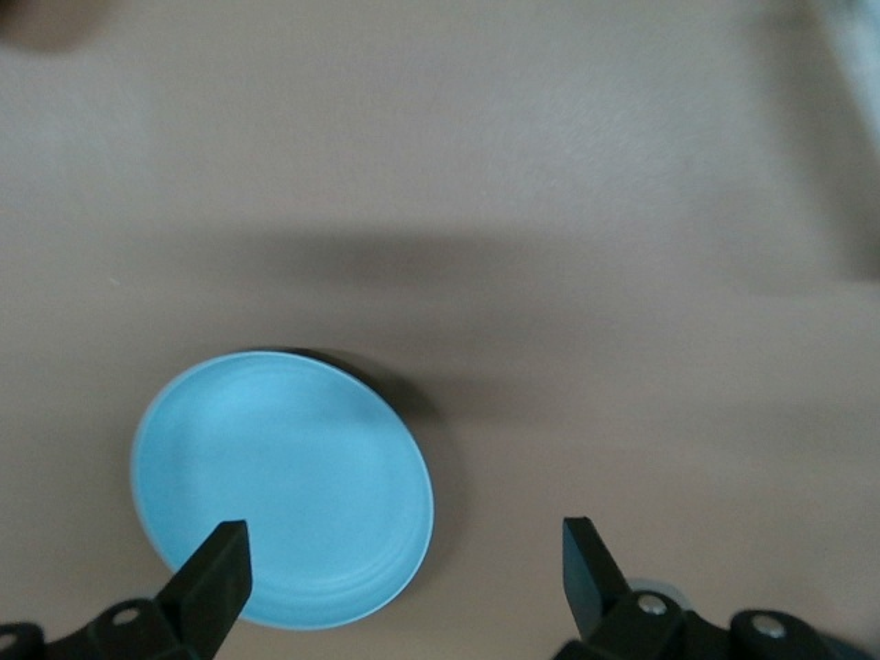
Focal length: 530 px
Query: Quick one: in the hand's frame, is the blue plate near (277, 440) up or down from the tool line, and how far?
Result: 3.4 centimeters down
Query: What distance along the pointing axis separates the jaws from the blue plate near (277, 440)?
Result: 18.7 centimeters
